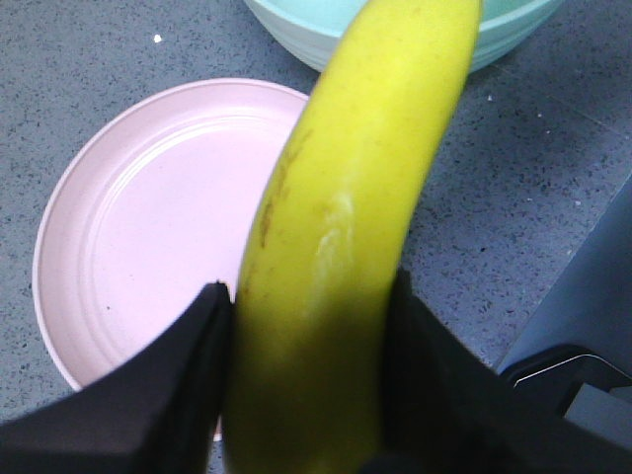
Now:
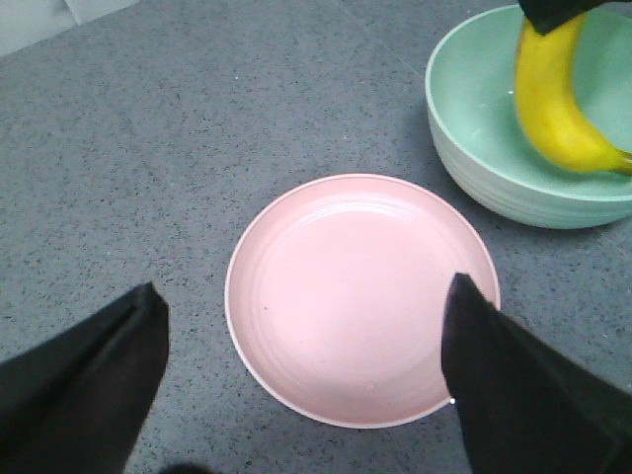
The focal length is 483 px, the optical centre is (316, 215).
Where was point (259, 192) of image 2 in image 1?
[62, 151]
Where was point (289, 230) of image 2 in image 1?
[112, 193]
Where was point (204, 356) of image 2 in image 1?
[49, 396]
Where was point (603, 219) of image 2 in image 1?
[493, 54]
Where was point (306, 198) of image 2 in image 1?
[118, 143]
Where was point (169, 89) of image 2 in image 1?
out of view
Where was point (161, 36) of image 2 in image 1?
out of view
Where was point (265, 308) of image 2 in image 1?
[107, 308]
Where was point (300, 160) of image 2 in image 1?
[106, 89]
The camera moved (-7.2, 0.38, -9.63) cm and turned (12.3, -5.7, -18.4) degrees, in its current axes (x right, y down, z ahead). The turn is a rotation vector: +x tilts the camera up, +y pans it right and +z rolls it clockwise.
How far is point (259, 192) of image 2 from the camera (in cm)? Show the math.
Match in image 1: (62, 151)
Lens distortion: small
With the camera's turn undone = (62, 151) rotated by (-12.3, 5.7, 18.4) degrees = (139, 189)
Disparity in x = 139 − 259 = -120 px
Pixels from centre = 139 − 316 = -177 px
Depth = (focal length × move right − pixels from centre × move ahead) / disparity = (483 × (-7.2) − (-177) × (-9.63)) / (-120) = (-3477.6 − 1704.51) / (-120) = -5182.11 / (-120) = 43.2 cm
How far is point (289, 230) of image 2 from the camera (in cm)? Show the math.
Match in image 1: (112, 193)
Lens distortion: small
With the camera's turn undone = (112, 193) rotated by (-12.3, 5.7, 18.4) degrees = (166, 241)
Disparity in x = 166 − 289 = -123 px
Pixels from centre = 166 − 316 = -150 px
Depth = (focal length × move right − pixels from centre × move ahead) / disparity = (483 × (-7.2) − (-150) × (-9.63)) / (-123) = (-3477.6 − 1444.5) / (-123) = -4922.1 / (-123) = 40.0 cm
